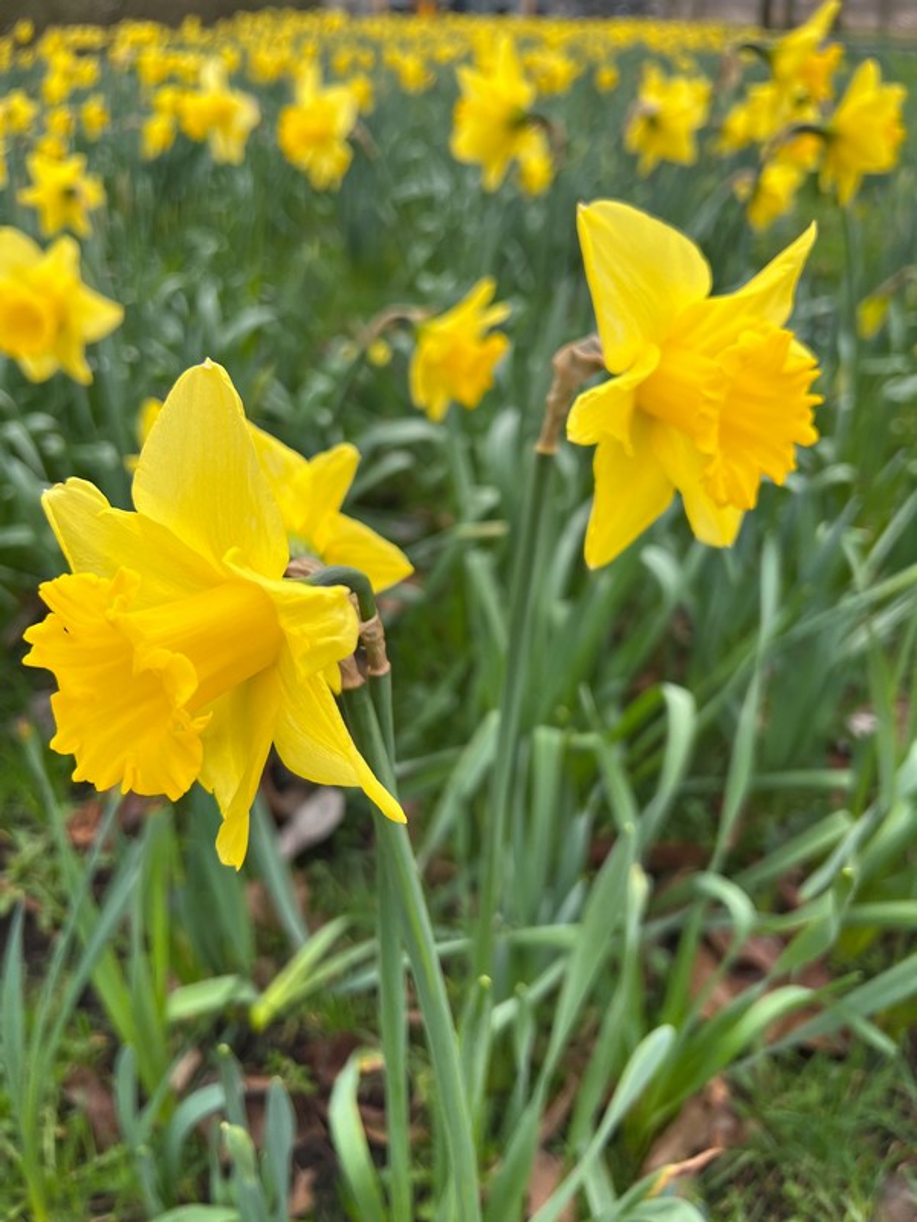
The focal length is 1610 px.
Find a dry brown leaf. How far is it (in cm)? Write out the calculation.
Location: (697, 1129)
Edges: (642, 1173), (731, 1100)
Size in the image = √((731 - 642)² + (1173 - 1100)²) = 115 px
Real size ≈ 3.7 cm
Depth = focal length · real size / size in the image = 1610 · 3.7 / 115 = 51.8 cm
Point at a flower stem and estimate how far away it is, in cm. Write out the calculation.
Location: (509, 714)
Edges: (482, 975), (541, 452)
Size in the image = √((541 - 482)² + (975 - 452)²) = 526 px
Real size ≈ 13.9 cm
Depth = focal length · real size / size in the image = 1610 · 13.9 / 526 = 42.5 cm
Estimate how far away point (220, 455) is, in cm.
31.0
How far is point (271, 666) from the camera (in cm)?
32.2
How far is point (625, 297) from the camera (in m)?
0.392
